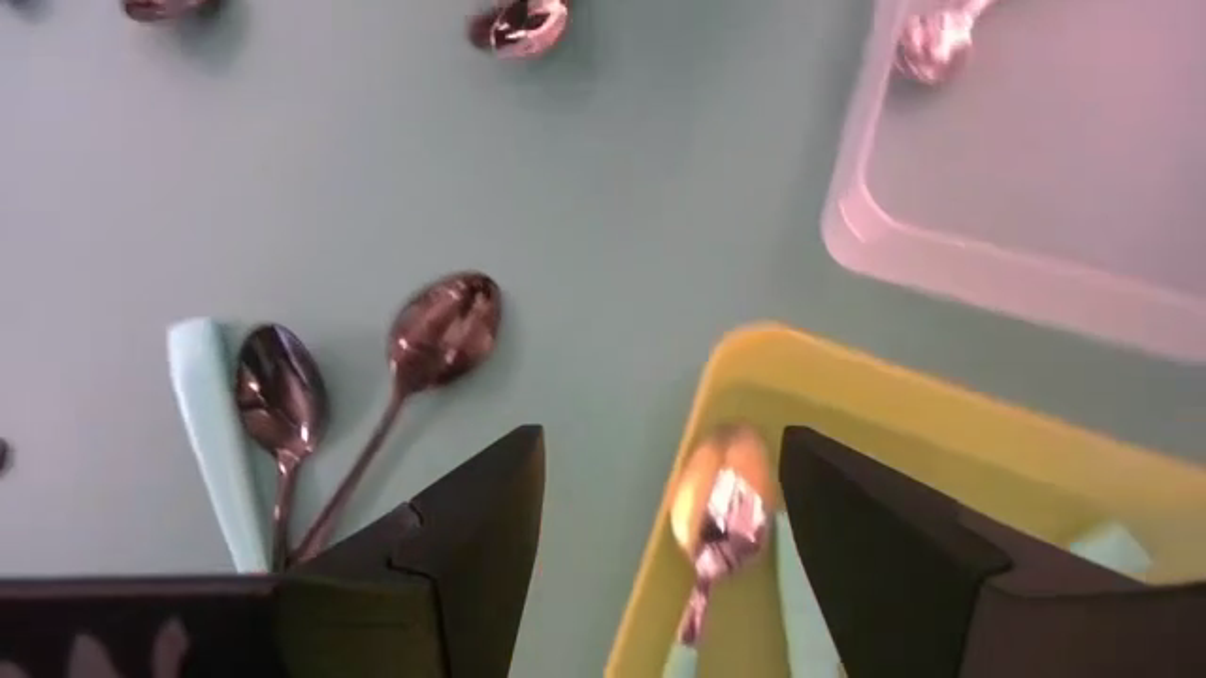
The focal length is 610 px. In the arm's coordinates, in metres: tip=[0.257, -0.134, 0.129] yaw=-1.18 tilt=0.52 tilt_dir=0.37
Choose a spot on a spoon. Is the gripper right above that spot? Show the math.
Spoon: at (713, 518)
Spot straight below the gripper: (632, 451)
Offset right in the picture ≈ 0.029 m
Offset up in the picture ≈ -0.025 m
Picture right, in the arm's axes = (cos(yaw), sin(yaw)) = (cos(-1.18), sin(-1.18)) = (0.381, -0.925)
Picture up, in the arm's axes = (-sin(yaw), cos(yaw)) = (0.925, 0.381)
Move = offset right × picture right + offset up × picture up = 0.029 × (0.381, -0.925) + (-0.025) × (0.925, 0.381) = (-0.012, -0.036) m
Target = tip + move = (0.257, -0.134) + (-0.012, -0.036) = (0.245, -0.170) m
Distance to move = √((-0.012)² + (-0.036)²) = 0.038 m
Lined up (within 0.02 m)? 0.038 ≥ 0.02, so no
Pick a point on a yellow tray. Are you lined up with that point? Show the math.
Yellow tray: at (905, 405)
Spot straight below the gripper: (632, 451)
Offset right in the picture ≈ 0.108 m
Offset up in the picture ≈ 0.017 m
Picture right, in the arm's axes = (cos(yaw), sin(yaw)) = (cos(-1.18), sin(-1.18)) = (0.381, -0.925)
Picture up, in the arm's axes = (-sin(yaw), cos(yaw)) = (0.925, 0.381)
Move = offset right × picture right + offset up × picture up = 0.108 × (0.381, -0.925) + 0.017 × (0.925, 0.381) = (0.057, -0.093) m
Target = tip + move = (0.257, -0.134) + (0.057, -0.093) = (0.314, -0.227) m
Distance to move = √(0.057² + (-0.093)²) = 0.109 m
Lined up (within 0.02 m)? 0.109 ≥ 0.02, so no
